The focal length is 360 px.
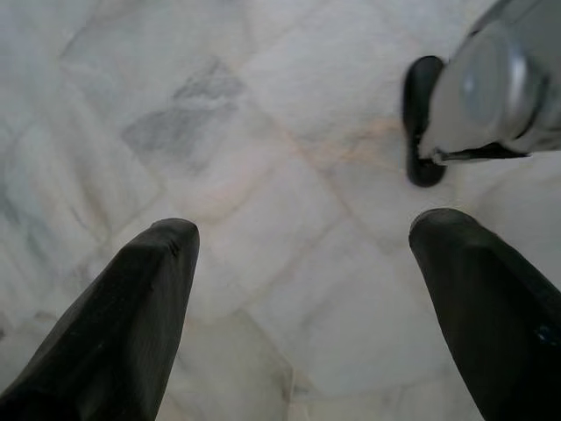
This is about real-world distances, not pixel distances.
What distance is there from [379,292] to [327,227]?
14.5cm

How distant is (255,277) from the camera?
2.165ft

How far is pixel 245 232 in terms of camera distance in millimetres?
645

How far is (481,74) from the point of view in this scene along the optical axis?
8.41 inches

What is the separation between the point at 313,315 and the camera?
2.138 ft

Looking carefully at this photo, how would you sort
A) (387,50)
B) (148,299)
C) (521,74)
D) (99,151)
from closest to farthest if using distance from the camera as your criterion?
(148,299) → (521,74) → (387,50) → (99,151)

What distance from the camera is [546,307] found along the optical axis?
0.06 meters

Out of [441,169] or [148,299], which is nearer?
[148,299]

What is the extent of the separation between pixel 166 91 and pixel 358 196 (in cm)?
37.5

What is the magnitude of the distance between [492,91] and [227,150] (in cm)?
46.7

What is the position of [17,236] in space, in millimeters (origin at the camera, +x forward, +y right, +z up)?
(772, -585, -59)

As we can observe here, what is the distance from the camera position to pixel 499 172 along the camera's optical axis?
548mm

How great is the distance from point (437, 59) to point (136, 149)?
0.52m

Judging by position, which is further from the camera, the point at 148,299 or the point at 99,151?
the point at 99,151

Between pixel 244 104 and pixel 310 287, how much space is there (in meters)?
0.34

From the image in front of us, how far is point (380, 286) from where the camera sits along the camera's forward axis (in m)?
0.61

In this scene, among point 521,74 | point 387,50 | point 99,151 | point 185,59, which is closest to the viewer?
point 521,74

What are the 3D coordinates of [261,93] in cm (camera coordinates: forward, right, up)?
(58.2, -3.8, 18.9)

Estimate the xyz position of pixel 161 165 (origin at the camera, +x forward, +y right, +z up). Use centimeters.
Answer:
(64.6, -22.3, 8.0)

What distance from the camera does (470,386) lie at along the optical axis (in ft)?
0.26

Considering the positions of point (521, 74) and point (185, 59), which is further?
point (185, 59)

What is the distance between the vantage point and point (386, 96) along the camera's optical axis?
55.1 centimetres

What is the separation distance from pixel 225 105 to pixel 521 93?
48.3 cm
